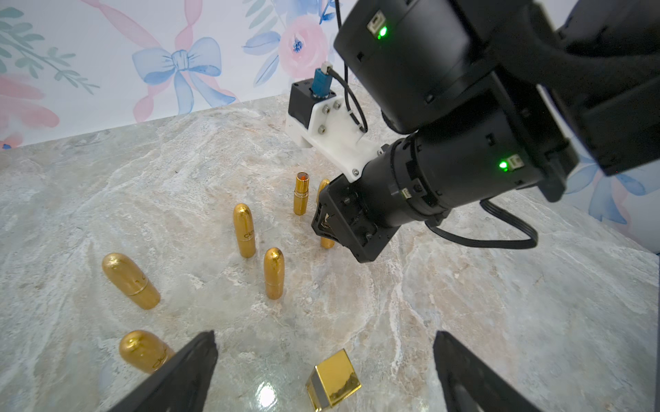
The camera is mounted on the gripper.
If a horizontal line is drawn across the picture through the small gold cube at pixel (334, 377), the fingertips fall above it.
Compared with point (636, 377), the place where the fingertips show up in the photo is higher.
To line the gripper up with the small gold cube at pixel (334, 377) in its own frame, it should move 0.6 cm right and 6.8 cm down.
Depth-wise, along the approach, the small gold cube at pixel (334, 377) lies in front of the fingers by 2.3 cm.
